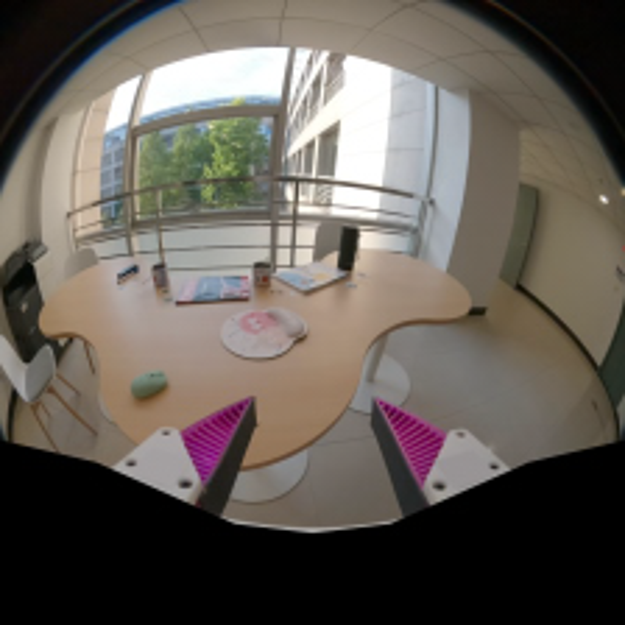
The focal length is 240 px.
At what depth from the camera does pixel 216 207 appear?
1.982 meters

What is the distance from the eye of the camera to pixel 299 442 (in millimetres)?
413

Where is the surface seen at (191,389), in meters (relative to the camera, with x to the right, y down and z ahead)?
(-0.276, 0.175, 0.484)

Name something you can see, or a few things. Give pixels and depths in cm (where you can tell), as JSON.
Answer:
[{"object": "dark chair", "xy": [26, 302]}, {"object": "railing", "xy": [280, 202], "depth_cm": 204.7}, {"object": "light wooden table", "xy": [168, 313], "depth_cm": 71.9}]

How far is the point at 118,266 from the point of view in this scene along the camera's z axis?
3.435ft

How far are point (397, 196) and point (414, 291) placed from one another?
1.654 meters

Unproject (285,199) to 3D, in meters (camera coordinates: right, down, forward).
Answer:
(-0.245, -1.019, 2.050)

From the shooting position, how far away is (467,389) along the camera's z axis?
4.856ft

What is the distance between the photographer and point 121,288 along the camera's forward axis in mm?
834

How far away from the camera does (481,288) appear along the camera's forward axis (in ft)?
7.456

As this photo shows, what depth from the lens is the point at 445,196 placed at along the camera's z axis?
76.55 inches

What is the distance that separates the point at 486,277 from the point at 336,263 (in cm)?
209.1

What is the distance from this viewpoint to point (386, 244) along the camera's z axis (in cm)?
254.0

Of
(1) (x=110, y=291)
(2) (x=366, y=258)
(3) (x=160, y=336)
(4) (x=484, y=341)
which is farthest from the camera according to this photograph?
(4) (x=484, y=341)

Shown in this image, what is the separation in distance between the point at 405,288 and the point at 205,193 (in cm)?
190.2

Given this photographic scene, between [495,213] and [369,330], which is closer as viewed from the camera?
[369,330]

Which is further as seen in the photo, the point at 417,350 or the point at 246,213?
the point at 246,213

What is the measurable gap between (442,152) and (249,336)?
2.546m
